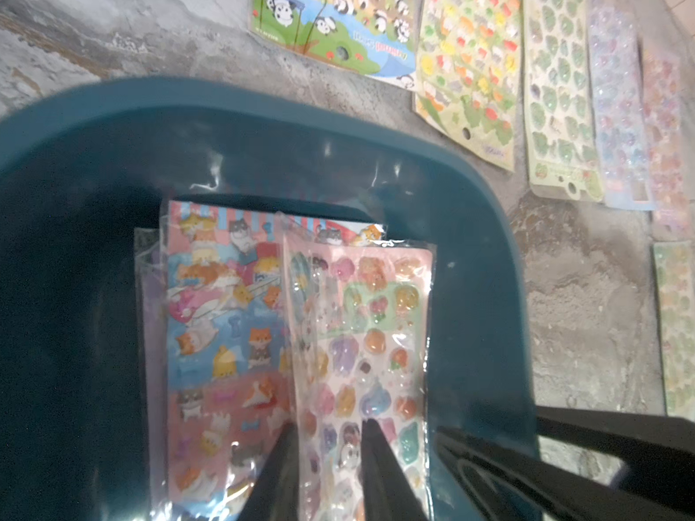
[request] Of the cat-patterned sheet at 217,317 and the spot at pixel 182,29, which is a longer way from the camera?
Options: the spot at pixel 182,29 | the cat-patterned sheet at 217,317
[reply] the spot at pixel 182,29
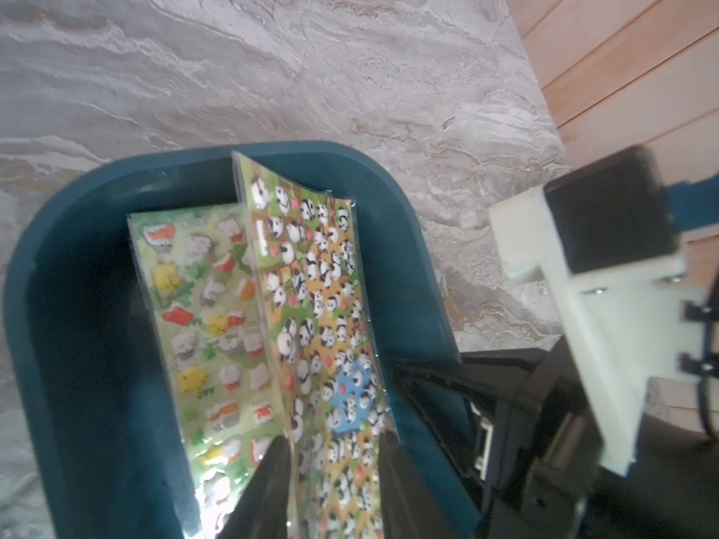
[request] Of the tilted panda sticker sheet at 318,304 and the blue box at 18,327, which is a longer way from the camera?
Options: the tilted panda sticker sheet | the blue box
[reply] the tilted panda sticker sheet
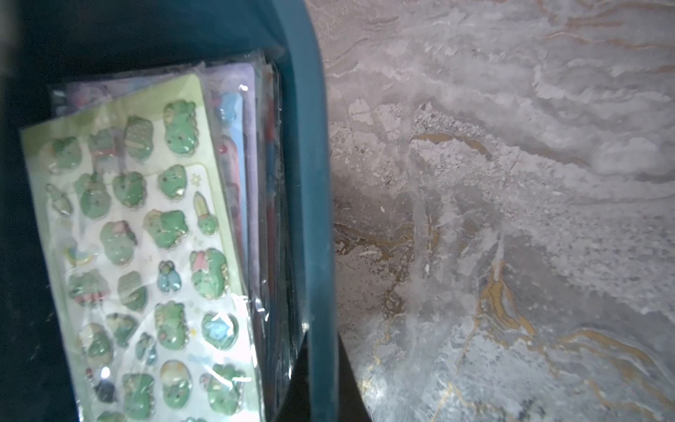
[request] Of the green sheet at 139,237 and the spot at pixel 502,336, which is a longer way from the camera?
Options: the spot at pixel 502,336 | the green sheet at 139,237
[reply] the spot at pixel 502,336
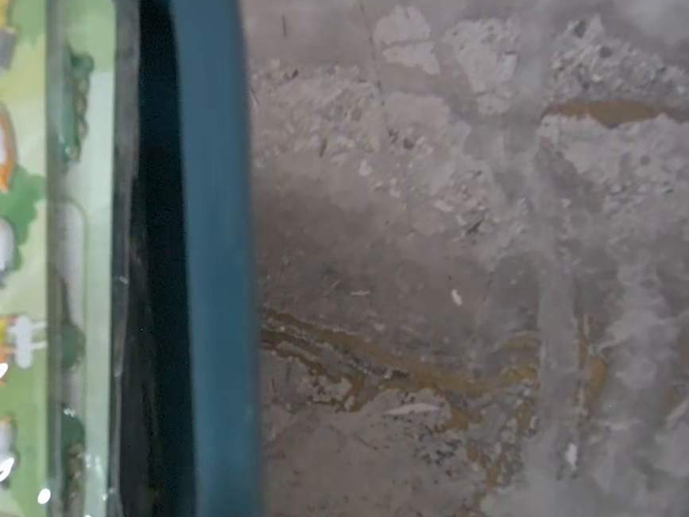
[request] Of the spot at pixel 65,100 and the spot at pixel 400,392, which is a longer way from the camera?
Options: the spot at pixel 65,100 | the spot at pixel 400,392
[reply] the spot at pixel 400,392
